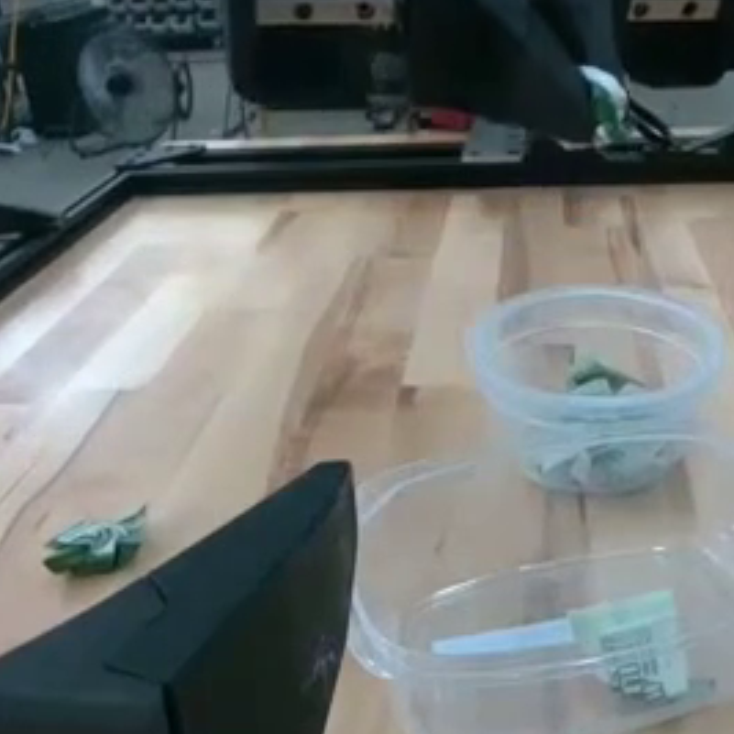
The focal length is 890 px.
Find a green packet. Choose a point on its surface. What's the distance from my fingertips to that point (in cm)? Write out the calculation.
Where the fingertips would meet: pixel (565, 503), depth ≈ 11.0 cm
Green packet: pixel (625, 628), depth ≈ 27.9 cm
Ahead = object depth − fingertip depth = 27.9 − 11.0 = 16.9 cm
Right of the fingertips ≈ 3.5 cm
Down from the fingertips ≈ 6.9 cm
Straight-line distance = √(ahead² + right² + down²) = √(16.9² + 3.5² + 6.9²) = 18.6 cm
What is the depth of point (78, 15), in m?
3.19
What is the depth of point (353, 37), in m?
0.28
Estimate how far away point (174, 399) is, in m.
0.43
